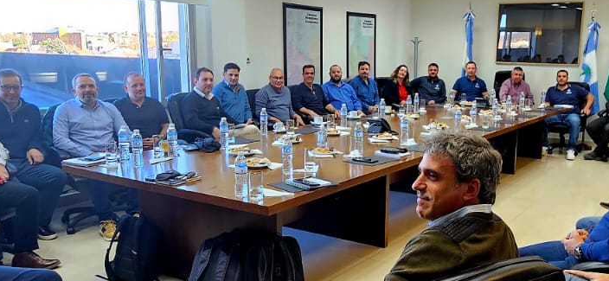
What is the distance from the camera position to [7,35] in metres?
5.88

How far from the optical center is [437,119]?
6.09m

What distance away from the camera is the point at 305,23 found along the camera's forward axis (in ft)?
28.8

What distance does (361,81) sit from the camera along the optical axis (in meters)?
8.32

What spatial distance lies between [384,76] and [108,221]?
735 centimetres

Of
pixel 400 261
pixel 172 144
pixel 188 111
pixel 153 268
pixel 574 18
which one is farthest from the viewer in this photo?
pixel 574 18

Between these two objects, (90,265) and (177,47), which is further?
(177,47)

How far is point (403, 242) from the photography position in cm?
405

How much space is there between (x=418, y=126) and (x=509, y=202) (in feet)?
3.78

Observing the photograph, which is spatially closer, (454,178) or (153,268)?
(454,178)

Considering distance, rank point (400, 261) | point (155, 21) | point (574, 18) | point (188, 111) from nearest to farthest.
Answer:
point (400, 261), point (188, 111), point (155, 21), point (574, 18)

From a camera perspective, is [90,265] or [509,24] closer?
[90,265]

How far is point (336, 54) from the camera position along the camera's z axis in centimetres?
955

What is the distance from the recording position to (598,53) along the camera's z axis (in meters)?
9.33

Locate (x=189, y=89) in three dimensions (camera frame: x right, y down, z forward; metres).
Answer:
(-1.39, -0.63, 7.45)

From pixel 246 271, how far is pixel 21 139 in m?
2.78

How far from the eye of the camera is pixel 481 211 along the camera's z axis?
1.38 m

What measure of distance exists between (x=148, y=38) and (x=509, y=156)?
4.50 meters

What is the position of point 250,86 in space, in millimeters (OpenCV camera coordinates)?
(-677, -727, 7937)

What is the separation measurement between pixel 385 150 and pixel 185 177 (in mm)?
1465

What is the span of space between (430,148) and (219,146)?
2.92m

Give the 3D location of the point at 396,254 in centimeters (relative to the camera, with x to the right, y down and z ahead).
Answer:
(65, 79, 381)

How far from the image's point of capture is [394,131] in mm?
5260
